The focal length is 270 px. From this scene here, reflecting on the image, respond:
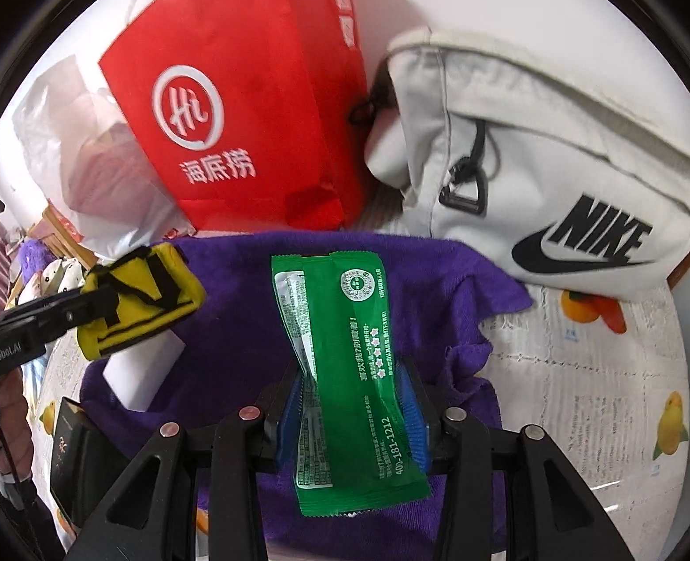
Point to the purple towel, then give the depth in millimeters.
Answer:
(240, 301), 224 millimeters

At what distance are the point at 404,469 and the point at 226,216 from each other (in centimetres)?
27.7

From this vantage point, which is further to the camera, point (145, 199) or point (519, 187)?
point (145, 199)

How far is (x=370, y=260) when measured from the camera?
0.131 m

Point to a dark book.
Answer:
(72, 455)

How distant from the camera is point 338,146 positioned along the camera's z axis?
0.192 meters

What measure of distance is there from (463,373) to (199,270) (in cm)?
24.8

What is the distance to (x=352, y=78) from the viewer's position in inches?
7.11

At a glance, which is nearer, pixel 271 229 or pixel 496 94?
pixel 496 94

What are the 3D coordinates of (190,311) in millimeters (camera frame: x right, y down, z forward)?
(-103, 20, 159)

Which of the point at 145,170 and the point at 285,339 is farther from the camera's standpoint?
the point at 145,170

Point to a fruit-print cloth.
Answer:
(611,412)

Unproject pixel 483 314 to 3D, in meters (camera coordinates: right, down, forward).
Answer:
(0.096, 0.023, 0.170)

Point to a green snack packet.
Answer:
[346, 368]

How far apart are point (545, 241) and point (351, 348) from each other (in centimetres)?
14.9

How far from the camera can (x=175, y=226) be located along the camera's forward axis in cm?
31.2

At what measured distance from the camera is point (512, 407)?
0.461 feet

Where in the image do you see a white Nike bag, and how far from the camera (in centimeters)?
(544, 169), 12.0 centimeters

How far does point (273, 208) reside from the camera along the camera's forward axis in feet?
0.771

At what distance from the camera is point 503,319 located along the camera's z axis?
0.585 feet

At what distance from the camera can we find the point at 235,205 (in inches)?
9.68

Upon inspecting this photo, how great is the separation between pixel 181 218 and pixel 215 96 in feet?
0.704
